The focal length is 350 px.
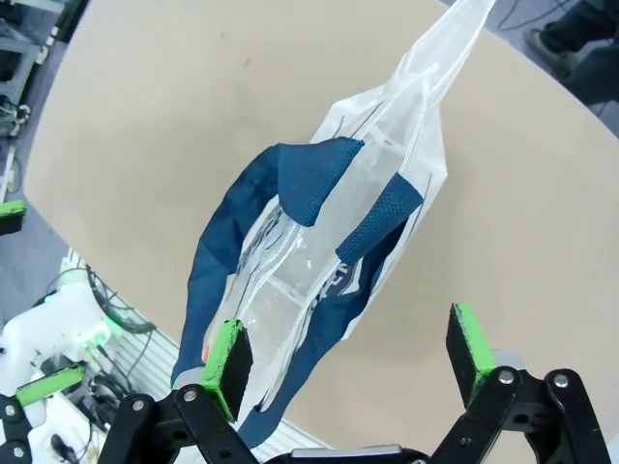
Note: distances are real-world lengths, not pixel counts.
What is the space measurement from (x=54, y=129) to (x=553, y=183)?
77.2 centimetres

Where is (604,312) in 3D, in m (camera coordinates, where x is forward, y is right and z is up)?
(0.367, 0.407, -0.105)

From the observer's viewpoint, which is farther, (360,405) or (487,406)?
(360,405)

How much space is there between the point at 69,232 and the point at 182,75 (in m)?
0.33

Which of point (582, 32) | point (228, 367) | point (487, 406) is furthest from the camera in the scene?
point (582, 32)

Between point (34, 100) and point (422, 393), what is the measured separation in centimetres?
223.9

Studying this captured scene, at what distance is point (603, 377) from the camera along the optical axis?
375 millimetres

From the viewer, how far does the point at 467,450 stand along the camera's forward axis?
6.7cm

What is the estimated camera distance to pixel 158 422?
0.290ft

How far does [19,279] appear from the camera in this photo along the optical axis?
1.66 m

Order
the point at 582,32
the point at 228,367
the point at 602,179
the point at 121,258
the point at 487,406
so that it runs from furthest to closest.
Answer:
the point at 582,32 → the point at 121,258 → the point at 602,179 → the point at 228,367 → the point at 487,406

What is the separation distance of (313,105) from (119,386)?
751 mm

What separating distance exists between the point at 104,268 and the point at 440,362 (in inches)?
20.29

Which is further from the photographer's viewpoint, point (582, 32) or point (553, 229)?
point (582, 32)

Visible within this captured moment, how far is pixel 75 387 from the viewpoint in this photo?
75.5cm

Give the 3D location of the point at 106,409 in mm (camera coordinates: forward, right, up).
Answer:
(747, -554, -457)

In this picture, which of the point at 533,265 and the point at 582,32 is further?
the point at 582,32

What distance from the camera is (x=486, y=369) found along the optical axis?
93mm

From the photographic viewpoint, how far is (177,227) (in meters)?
0.46

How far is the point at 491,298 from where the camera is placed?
0.39 meters

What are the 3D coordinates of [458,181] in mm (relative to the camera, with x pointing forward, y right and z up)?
(384, 169, 67)

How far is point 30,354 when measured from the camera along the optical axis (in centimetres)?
48.8

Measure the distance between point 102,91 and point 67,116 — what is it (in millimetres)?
90
